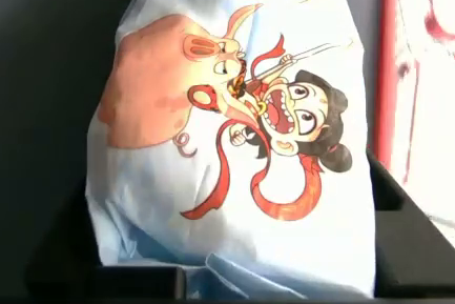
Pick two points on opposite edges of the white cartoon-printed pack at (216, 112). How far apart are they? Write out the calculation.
True size ≈ 5.9 cm
Endpoints: (97, 112), (365, 112)
Size in pixels = 365 - 97 = 268 px
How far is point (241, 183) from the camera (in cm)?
6.6
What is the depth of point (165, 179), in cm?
6.7
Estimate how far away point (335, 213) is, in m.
0.065
